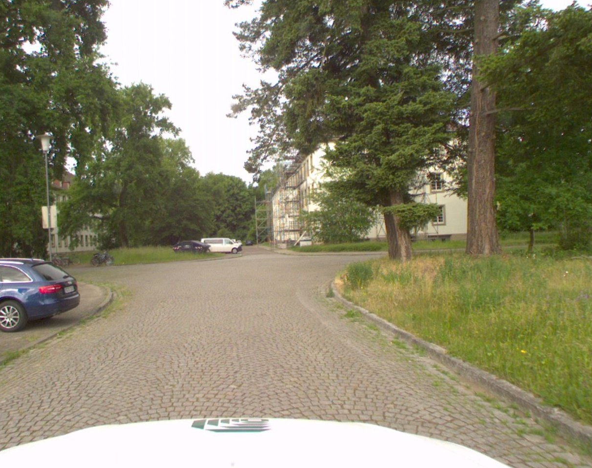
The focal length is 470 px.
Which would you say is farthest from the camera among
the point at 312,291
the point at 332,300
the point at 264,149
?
the point at 264,149

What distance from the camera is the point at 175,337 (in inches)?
299

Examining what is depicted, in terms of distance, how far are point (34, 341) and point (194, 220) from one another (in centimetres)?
6945

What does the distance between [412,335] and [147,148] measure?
5577 cm

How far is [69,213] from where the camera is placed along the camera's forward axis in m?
55.0

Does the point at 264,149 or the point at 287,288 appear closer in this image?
the point at 287,288

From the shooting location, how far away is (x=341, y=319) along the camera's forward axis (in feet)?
31.6

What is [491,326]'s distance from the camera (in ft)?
22.1

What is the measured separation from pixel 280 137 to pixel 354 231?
33824 millimetres

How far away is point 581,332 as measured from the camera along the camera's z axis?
5.92 meters

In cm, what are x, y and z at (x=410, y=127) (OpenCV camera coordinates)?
(375, -355, 1688)

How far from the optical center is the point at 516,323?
6395mm

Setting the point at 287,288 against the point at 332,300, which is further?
the point at 287,288

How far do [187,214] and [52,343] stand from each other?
219 feet

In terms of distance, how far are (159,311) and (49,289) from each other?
2802mm

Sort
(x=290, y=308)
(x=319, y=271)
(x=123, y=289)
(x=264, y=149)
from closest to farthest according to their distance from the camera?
(x=290, y=308), (x=123, y=289), (x=264, y=149), (x=319, y=271)

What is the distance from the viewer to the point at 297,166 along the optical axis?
6941 cm

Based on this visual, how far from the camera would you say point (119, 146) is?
61124mm

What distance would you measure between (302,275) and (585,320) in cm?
1429

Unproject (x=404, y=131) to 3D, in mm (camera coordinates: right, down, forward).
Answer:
(3486, -3395, 16622)

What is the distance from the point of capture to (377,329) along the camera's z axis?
335 inches

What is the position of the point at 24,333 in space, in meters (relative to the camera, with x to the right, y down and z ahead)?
(-5.42, 1.96, 8.71)

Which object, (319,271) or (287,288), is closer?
(287,288)
